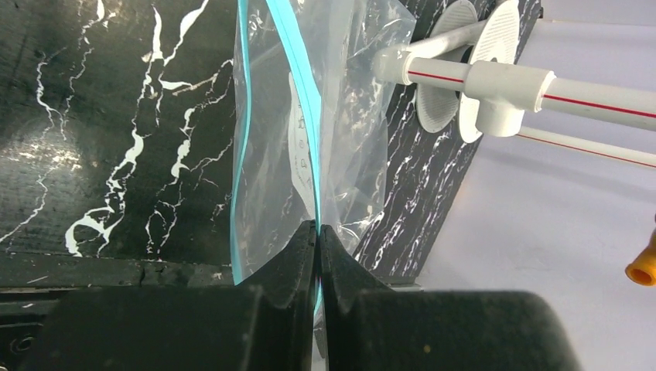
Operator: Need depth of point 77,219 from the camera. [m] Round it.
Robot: 0.21 m
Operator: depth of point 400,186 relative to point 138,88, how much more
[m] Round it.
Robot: 0.34 m
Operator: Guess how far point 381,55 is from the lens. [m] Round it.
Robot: 0.36 m
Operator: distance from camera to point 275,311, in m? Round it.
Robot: 0.04 m
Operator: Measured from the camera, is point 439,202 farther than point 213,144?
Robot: yes
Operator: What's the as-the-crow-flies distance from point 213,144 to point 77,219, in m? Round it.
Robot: 0.10 m
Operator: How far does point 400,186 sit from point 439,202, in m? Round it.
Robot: 0.23 m
